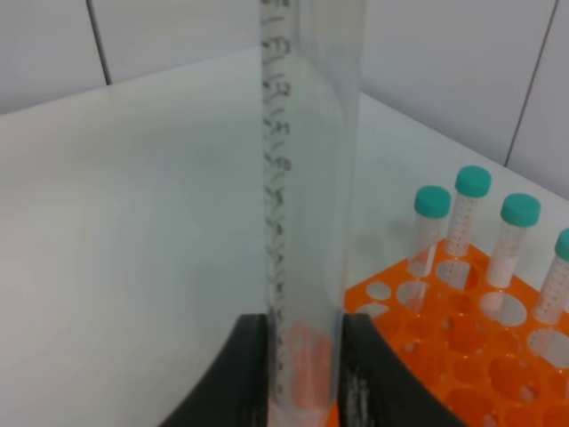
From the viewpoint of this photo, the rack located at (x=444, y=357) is 32.0cm away.
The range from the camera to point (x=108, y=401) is 9.8cm.
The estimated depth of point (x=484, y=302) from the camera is 35.7cm.
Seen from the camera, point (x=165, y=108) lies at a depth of 64.9cm.
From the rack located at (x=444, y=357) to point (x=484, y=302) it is 5.9cm.
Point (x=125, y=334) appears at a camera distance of 10.5cm.
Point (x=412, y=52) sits 63.4cm from the camera.
